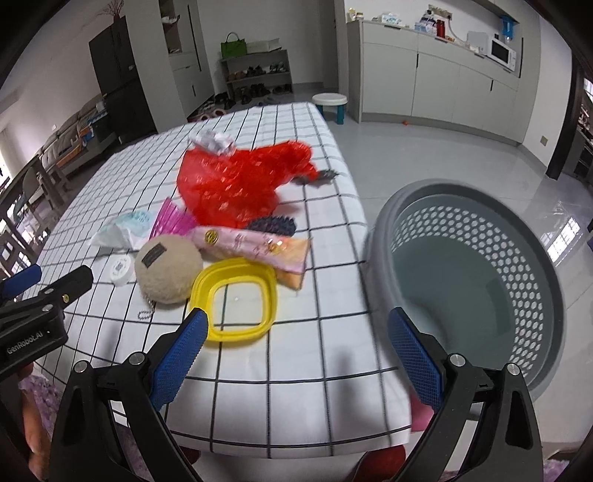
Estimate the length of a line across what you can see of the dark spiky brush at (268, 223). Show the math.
Real size ≈ 4.5 cm
Endpoints: (252, 220), (296, 228)
Size in pixels = √((296 - 252)² + (228 - 220)²) = 45 px
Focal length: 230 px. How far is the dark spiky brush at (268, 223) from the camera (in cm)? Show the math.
Distance = focal length · real size / size in pixels = 230 · 4.5 / 45 = 23.0 cm
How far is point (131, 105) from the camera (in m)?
1.743
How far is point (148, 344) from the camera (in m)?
0.160
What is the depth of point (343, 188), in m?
0.261
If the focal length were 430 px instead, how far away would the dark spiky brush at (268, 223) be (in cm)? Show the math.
Distance = focal length · real size / size in pixels = 430 · 4.5 / 45 = 43.0 cm
